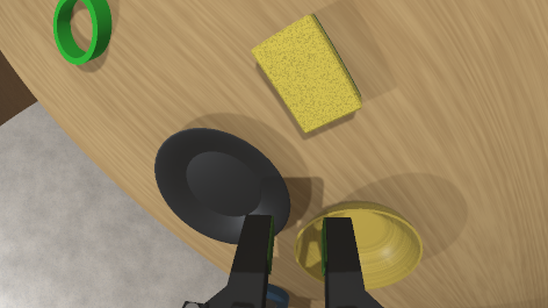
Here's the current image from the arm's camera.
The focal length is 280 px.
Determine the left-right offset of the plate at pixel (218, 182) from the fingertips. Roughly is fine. 0.10 metres left.
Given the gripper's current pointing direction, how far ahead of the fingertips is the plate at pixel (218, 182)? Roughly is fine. 0.17 metres.
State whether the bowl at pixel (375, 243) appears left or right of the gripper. Right.
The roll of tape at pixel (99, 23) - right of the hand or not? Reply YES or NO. NO.
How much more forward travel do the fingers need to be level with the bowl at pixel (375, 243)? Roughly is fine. 0.14 metres.
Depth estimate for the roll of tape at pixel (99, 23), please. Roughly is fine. 0.22 metres.
